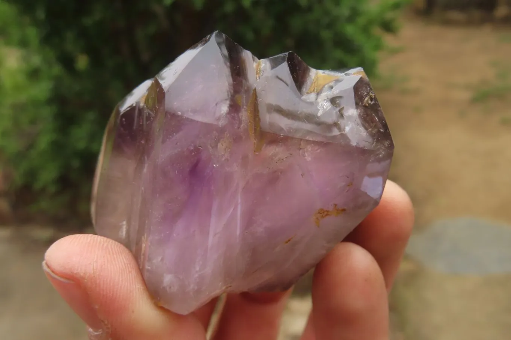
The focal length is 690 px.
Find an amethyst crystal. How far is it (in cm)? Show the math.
Pixel: (237, 171)
Endpoints: (96, 228), (380, 113)
Span in the image = √((380 − 96)² + (228 − 113)²) = 306 px
Real span ≈ 6.5 cm
Distance from the camera = focal length × real span / span in the image = 690 × 6.5 / 306 = 14.7 cm
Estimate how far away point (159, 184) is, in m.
0.14
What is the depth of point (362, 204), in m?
0.15
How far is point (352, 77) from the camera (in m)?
0.15
